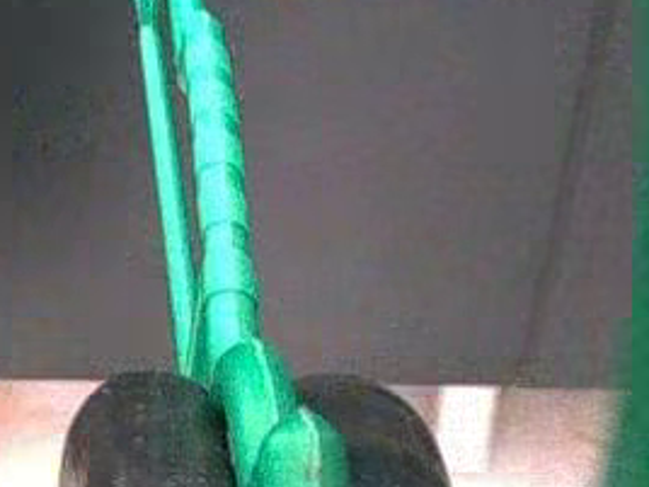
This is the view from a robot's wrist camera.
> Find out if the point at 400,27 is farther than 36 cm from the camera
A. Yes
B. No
A.
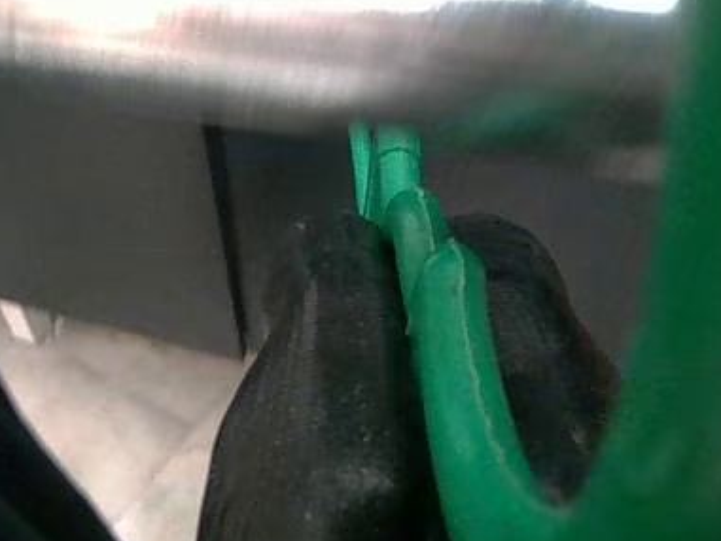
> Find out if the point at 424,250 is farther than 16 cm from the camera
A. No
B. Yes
A.
